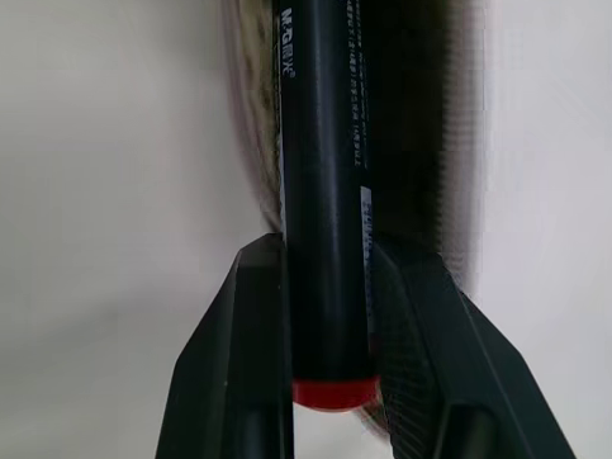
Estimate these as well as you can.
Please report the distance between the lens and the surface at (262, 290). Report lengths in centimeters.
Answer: About 7.9 cm
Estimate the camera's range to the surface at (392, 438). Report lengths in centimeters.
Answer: About 8.2 cm
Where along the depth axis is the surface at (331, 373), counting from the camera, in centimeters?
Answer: About 9.0 cm
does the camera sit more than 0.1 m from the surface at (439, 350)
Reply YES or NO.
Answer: NO
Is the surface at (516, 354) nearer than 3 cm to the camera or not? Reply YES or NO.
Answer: NO
